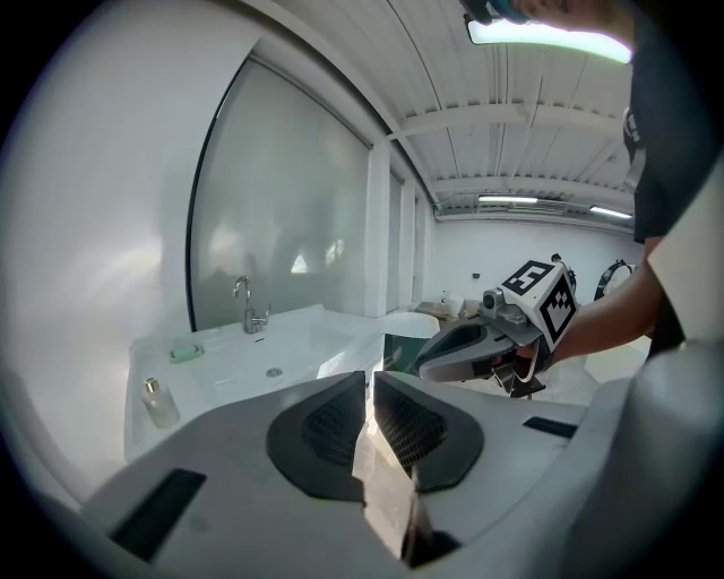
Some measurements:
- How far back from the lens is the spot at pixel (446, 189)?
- 3.02 meters.
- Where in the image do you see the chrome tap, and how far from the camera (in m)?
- (247, 304), 0.64 meters
